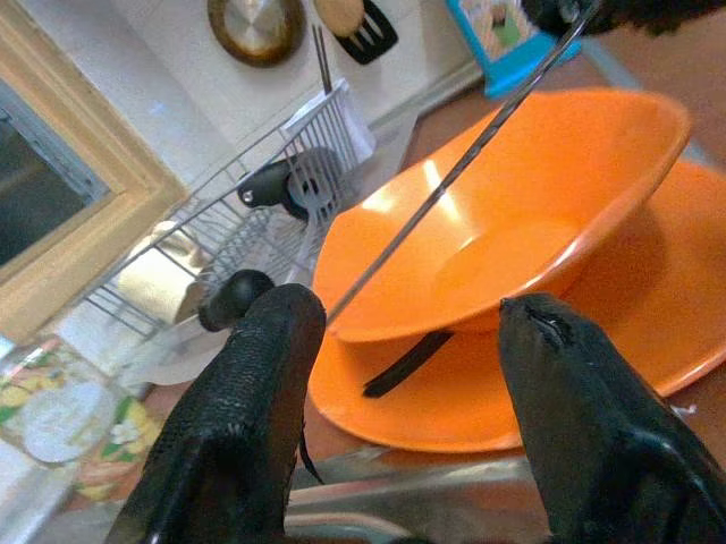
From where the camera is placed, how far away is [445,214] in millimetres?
316

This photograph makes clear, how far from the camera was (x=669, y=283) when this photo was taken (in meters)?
0.19

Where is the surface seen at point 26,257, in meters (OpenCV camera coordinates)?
(-0.416, -0.017, 0.557)

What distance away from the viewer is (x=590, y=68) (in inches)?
17.75

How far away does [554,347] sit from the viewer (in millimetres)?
76

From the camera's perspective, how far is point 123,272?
18.76 inches

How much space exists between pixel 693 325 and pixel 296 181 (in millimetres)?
406

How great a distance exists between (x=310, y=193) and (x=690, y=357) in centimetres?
41.1

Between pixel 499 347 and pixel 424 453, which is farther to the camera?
pixel 424 453

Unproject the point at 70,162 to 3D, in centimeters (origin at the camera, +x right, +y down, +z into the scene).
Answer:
(-42.2, -15.6, 64.9)

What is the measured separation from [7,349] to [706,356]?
0.44 meters

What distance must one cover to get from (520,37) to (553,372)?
0.56 meters

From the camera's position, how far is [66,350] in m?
0.36

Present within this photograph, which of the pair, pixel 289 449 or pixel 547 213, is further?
pixel 547 213

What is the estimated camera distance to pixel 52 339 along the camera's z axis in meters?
0.36

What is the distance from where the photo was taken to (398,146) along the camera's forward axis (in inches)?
24.52

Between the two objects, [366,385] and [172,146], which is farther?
[172,146]

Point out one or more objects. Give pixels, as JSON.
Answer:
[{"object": "thin utensil", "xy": [454, 170]}]
